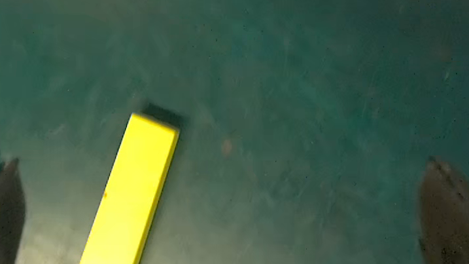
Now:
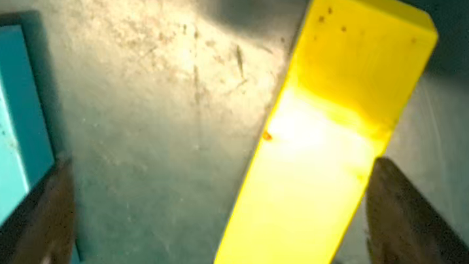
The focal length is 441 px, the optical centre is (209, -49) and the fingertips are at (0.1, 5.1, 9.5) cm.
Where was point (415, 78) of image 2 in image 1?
[164, 154]
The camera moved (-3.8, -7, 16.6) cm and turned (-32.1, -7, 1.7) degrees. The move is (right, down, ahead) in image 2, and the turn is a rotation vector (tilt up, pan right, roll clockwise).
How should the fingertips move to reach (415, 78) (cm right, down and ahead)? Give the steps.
Same point in image 1: (164, 154)
Lens distortion: small
Corrected for the turn = (164, 154) rotated by (32.1, 7, -1.7) degrees = (223, -106)
Disparity in x = 223 - 415 = -192 px
Pixels from centre = 223 - 209 = 14 px
Depth = (focal length * move right - pixels from centre * move ahead) / disparity = (441 * (-3.8) - 14 * 16.6) / (-192) = (-1675.8 - 232.4) / (-192) = -1908.2 / (-192) = 9.9 cm
Right of the camera: about 4.6 cm
Down from the camera: about 2.7 cm
From the fingertips = (right, down, depth) - fingertips = (4.6, 2.7, 9.9) - (0.1, 5.1, 9.5) = (4.5, -2.4, 0.4) cm
Between the fingers? no
